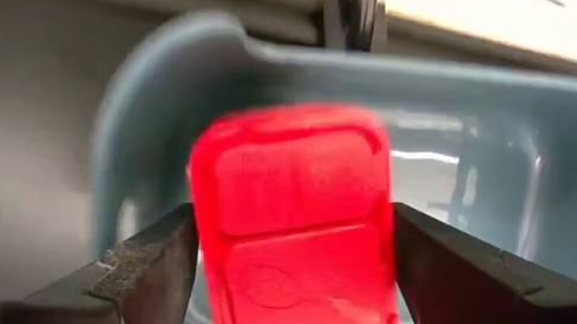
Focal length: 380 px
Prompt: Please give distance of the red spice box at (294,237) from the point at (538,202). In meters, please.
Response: 0.156 metres

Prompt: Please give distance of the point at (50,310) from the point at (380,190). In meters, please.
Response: 0.075 metres

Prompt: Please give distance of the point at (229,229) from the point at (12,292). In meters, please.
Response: 0.138 metres

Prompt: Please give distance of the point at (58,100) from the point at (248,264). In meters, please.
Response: 0.120 metres

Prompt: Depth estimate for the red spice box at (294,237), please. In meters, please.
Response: 0.095 metres

